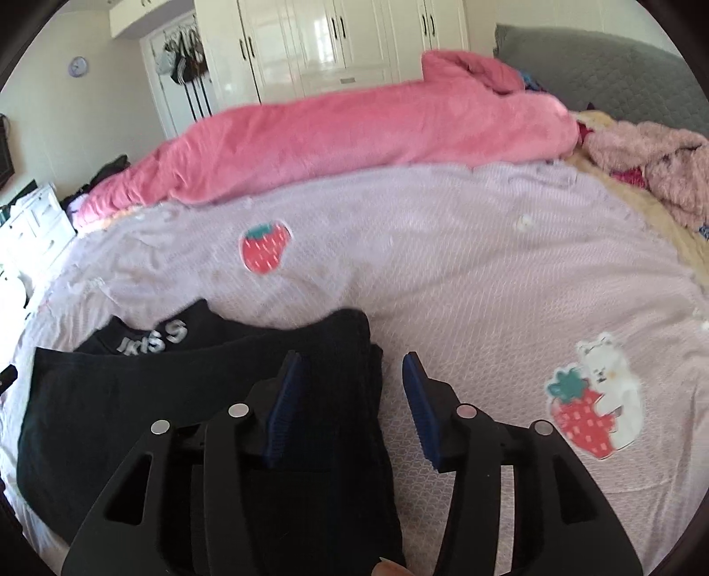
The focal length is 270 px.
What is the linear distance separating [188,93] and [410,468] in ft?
11.74

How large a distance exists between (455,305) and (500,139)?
0.31 m

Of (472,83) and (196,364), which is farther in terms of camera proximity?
(472,83)

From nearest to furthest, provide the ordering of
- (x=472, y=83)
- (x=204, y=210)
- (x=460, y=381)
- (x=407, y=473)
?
(x=407, y=473)
(x=460, y=381)
(x=204, y=210)
(x=472, y=83)

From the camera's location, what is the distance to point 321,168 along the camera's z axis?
0.33 m

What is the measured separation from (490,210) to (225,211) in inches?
13.43

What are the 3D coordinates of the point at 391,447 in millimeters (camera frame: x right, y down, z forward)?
(21, 84, 129)

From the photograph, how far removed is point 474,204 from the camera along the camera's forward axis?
276mm

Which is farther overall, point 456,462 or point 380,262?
point 380,262

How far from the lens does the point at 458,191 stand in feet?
0.97

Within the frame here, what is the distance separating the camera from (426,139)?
31.2 centimetres

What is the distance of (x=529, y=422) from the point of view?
0.397 ft

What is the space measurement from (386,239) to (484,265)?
0.09 meters

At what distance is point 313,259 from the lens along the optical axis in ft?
0.81

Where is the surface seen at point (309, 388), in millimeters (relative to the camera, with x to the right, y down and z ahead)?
(-23, 52, 140)

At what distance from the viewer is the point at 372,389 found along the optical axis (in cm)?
14.3

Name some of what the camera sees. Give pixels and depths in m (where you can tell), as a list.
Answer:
- white wardrobe [336, 40]
- collar [153, 339]: 0.191 m
- fluffy pink garment [655, 160]
- grey headboard [597, 75]

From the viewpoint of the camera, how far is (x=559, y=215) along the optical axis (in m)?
0.25
